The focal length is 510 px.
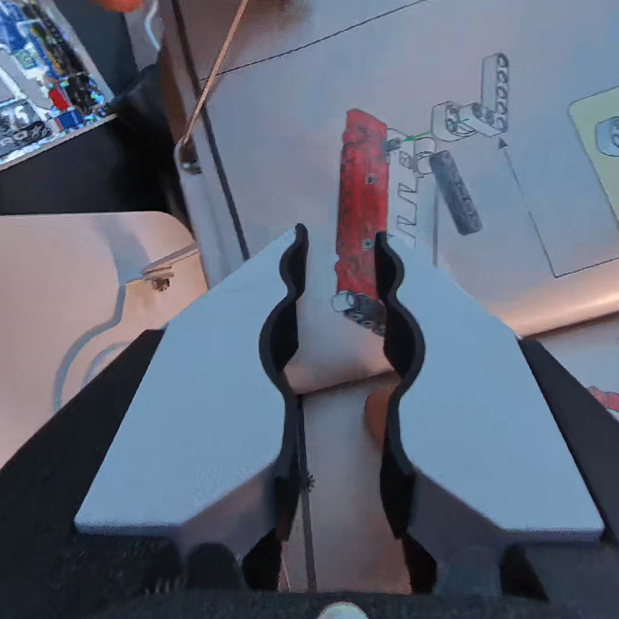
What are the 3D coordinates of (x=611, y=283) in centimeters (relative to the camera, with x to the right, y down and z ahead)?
(8.9, -0.8, 14.1)

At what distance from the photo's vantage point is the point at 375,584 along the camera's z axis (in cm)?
15.3

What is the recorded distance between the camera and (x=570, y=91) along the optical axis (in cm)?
14.0

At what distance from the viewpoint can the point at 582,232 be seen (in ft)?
0.460

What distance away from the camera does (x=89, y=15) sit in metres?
0.341

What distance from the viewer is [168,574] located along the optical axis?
0.211ft

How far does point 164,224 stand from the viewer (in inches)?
14.13

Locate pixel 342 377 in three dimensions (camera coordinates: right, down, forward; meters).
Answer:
(0.011, 0.020, 0.158)

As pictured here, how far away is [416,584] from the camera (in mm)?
146

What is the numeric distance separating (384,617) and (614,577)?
0.028m

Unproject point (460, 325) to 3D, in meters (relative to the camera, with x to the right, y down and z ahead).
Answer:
(0.030, 0.003, 0.096)

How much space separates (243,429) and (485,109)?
121 millimetres

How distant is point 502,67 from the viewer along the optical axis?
5.71 inches

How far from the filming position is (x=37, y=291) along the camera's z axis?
28.5cm
